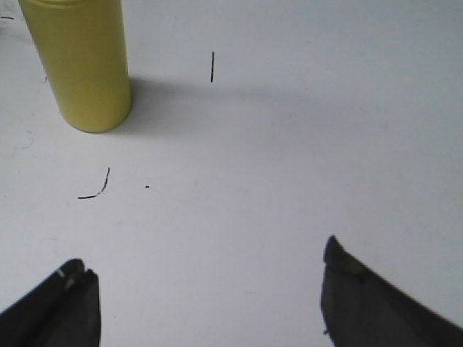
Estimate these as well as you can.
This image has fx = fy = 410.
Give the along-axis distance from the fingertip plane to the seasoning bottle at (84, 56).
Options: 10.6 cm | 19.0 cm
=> 19.0 cm
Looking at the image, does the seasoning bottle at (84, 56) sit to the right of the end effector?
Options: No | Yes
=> No
